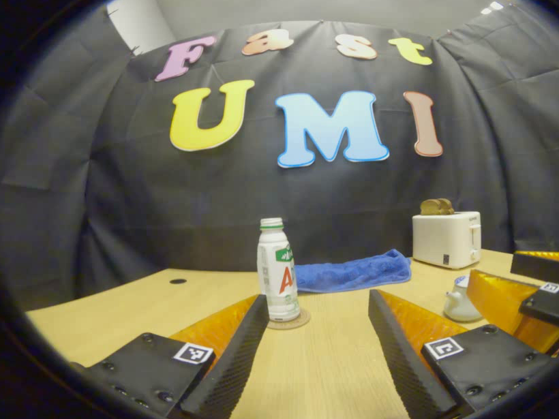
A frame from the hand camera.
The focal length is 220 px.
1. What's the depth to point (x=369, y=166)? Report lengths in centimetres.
~64.4 cm
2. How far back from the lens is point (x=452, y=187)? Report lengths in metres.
~0.637 m
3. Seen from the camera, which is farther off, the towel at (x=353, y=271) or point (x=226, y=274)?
point (x=226, y=274)
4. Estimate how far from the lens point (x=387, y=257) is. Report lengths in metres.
~0.547 m
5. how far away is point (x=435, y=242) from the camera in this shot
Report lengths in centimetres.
~50.4 cm
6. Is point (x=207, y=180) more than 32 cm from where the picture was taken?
yep
